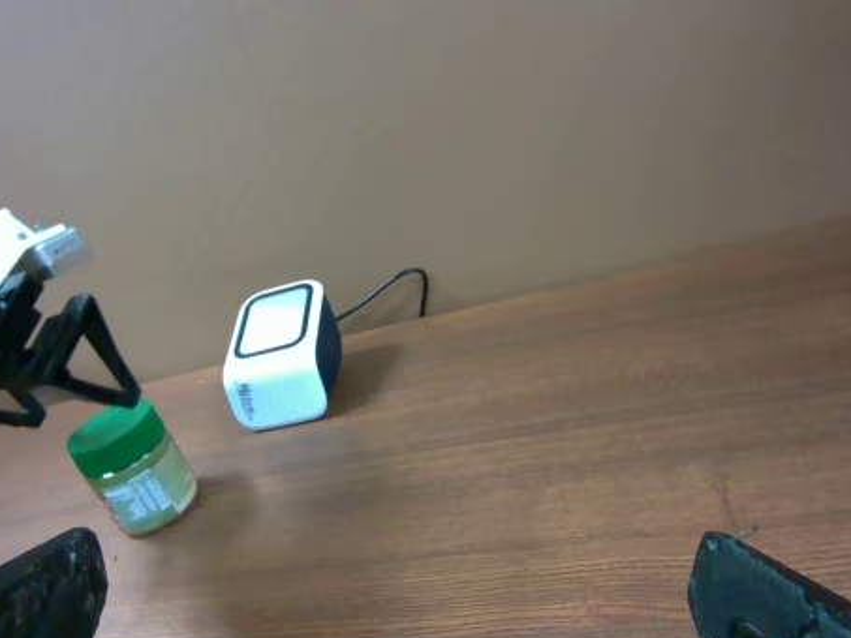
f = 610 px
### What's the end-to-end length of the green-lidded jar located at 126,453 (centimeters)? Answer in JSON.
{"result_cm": 9.5}

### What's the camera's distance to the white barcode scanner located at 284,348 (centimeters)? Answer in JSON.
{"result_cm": 52.1}

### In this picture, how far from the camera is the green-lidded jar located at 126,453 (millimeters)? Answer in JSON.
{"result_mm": 428}

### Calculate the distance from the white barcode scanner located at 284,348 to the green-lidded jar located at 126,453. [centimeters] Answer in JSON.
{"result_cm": 15.1}

